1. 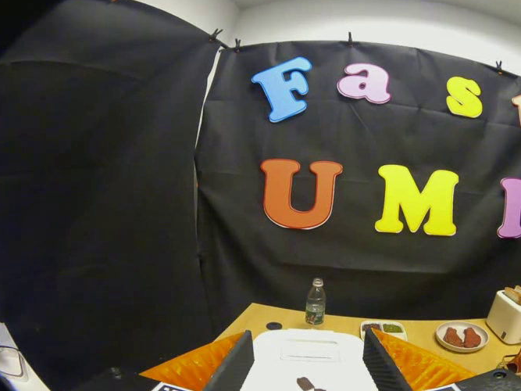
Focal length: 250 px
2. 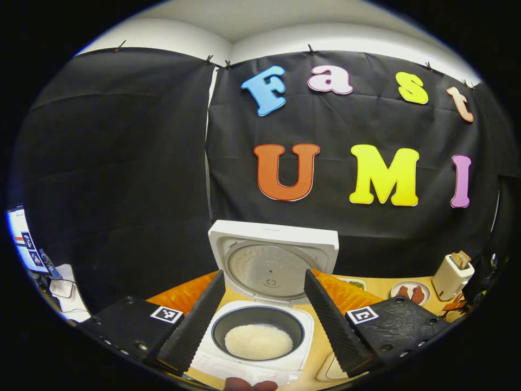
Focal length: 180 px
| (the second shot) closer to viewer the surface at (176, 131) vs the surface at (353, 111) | The surface at (353, 111) |
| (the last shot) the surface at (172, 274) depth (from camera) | 73.6 cm |
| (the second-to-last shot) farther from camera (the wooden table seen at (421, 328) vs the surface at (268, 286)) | The surface at (268, 286) |
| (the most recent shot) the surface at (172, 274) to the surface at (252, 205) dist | 60.6 cm |
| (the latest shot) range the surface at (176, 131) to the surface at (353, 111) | 85.8 cm |
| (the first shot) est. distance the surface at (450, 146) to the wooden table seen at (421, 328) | 79.5 cm |
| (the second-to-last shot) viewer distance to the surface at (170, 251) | 91.0 cm |
